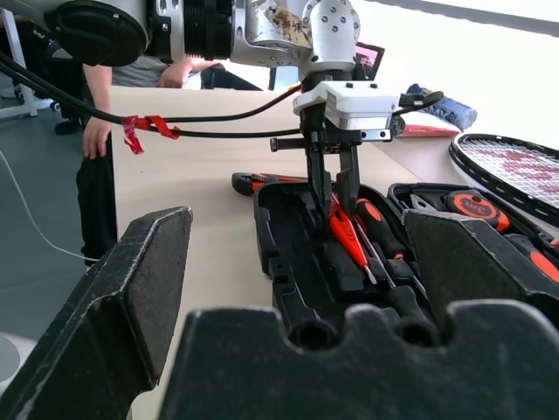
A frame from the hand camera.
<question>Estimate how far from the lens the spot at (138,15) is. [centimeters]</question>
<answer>25.2cm</answer>
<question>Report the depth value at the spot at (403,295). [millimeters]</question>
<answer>248mm</answer>
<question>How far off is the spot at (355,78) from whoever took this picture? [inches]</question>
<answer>11.6in</answer>
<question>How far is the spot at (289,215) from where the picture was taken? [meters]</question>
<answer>0.336m</answer>
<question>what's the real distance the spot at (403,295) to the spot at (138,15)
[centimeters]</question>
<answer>28.1cm</answer>
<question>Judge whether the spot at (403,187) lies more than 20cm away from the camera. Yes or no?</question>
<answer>yes</answer>
